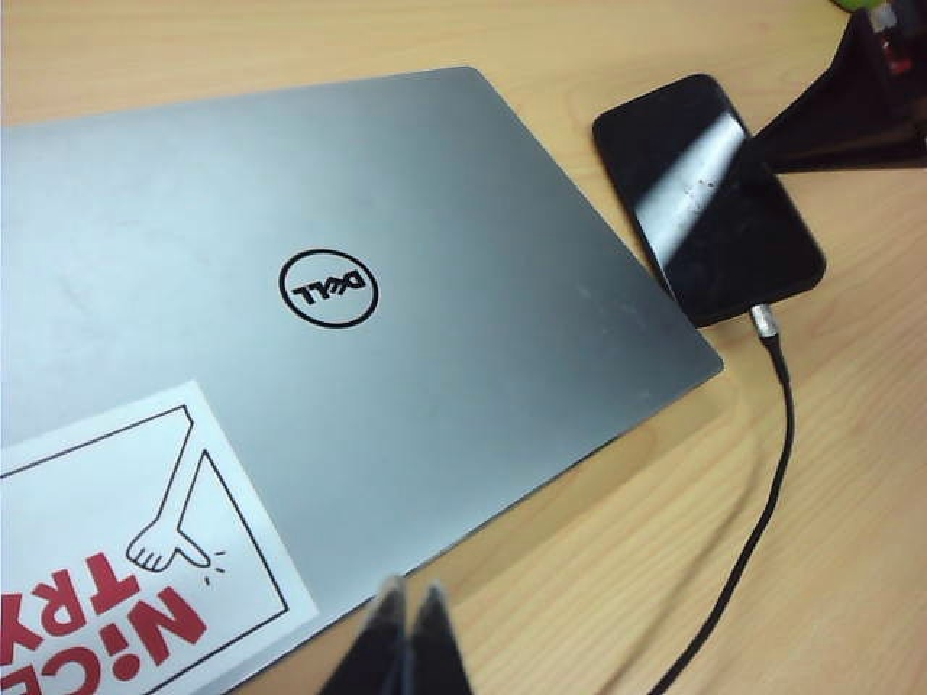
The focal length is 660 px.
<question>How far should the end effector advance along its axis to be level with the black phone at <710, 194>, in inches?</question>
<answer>About 12.3 in</answer>
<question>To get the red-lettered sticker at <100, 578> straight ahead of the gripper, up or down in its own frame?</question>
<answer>Down</answer>
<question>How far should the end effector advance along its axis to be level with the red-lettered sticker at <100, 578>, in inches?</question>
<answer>About 2.7 in</answer>
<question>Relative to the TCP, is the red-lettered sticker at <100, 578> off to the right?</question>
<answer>No</answer>
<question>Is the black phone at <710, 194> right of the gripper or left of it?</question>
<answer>Right</answer>
